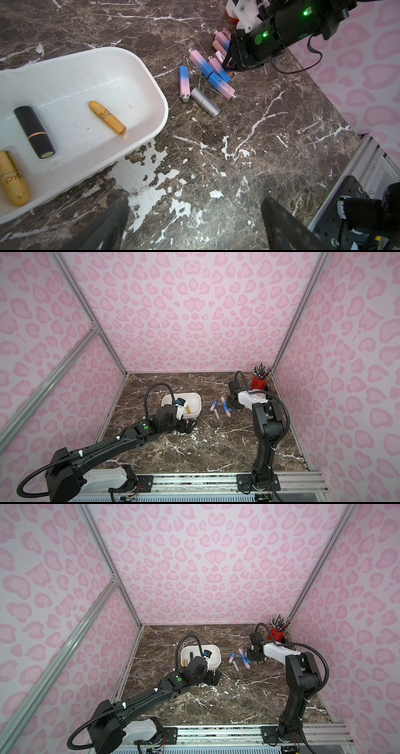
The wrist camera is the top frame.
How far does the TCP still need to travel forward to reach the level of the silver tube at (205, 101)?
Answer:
~23.2cm
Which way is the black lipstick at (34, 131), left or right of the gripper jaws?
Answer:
left
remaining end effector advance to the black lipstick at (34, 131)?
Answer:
~11.3cm
